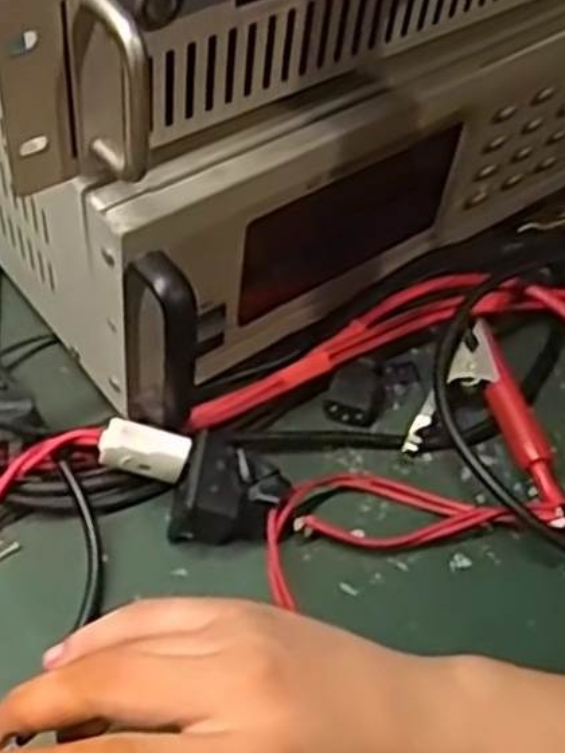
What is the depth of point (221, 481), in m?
0.431
